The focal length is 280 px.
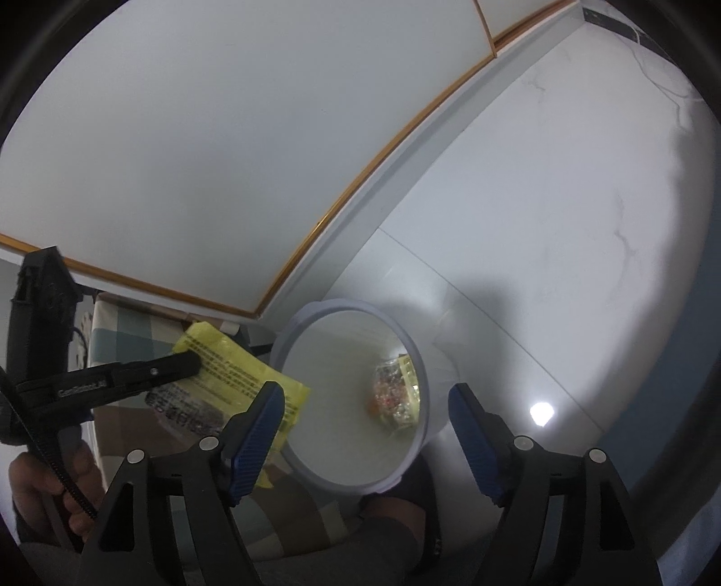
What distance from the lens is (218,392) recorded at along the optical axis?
179 mm

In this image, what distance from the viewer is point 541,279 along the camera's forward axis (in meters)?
0.386

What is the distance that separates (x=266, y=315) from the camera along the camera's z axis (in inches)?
20.67

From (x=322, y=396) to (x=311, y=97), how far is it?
42.2 centimetres

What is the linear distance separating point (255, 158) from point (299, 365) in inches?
11.21

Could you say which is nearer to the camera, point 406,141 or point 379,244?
point 406,141

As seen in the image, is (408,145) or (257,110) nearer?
(257,110)

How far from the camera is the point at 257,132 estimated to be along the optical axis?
28.6 centimetres

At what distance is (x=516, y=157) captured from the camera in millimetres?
432

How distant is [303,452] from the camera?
0.293 m

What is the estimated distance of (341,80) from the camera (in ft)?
0.956

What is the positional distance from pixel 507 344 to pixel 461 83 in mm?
512

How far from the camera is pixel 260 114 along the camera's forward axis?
0.269m

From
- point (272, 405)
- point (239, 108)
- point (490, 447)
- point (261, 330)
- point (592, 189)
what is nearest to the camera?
point (490, 447)

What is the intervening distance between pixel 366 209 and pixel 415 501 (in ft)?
1.680

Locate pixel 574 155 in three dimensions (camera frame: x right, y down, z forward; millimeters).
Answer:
(406, -310, 367)

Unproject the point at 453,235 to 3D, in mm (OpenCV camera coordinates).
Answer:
(156, -143, 479)

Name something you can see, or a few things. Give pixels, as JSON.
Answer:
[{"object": "clear crinkly packet", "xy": [397, 397]}]
